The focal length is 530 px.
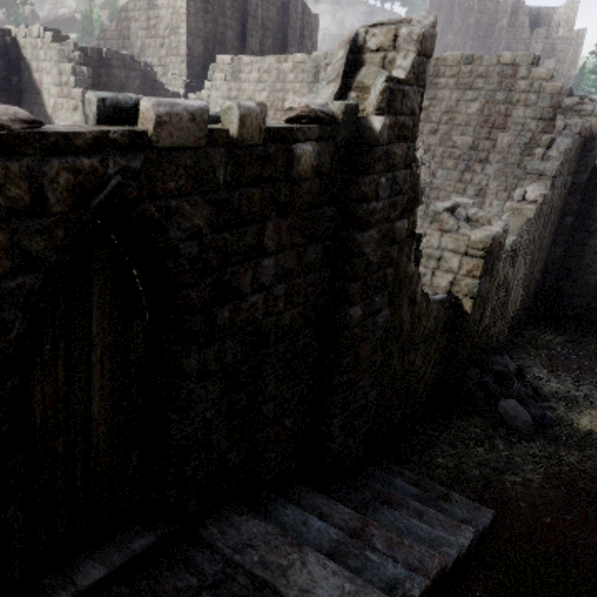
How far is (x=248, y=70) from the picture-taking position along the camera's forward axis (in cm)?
2613

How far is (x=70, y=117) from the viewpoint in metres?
19.7

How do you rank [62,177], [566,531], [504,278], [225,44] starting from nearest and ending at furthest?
1. [62,177]
2. [566,531]
3. [504,278]
4. [225,44]

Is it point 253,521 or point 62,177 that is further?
point 253,521

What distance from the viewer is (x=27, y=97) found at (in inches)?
835

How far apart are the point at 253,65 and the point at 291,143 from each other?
22.4 meters

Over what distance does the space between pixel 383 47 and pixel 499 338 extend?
11575mm

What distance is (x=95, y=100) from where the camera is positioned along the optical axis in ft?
13.9

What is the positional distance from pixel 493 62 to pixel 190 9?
53.0ft

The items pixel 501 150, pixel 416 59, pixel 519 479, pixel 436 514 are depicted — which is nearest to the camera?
pixel 416 59

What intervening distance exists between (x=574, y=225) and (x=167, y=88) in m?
20.4

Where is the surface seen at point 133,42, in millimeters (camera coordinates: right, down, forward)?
(-9741, -15042, 30502)

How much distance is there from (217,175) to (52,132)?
68.7 inches

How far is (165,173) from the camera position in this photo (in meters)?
4.43

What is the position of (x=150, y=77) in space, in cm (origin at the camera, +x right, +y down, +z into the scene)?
(-774, -1147, 2700)

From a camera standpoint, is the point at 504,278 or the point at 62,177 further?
the point at 504,278

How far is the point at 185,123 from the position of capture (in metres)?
4.36

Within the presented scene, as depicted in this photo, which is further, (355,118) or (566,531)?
(566,531)

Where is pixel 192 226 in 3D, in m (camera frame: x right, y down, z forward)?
(-1.01, -0.67, 4.92)

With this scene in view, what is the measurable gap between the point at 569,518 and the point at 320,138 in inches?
327

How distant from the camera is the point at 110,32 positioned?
31273mm

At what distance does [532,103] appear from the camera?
19.9 meters

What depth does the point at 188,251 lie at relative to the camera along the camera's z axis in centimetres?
499
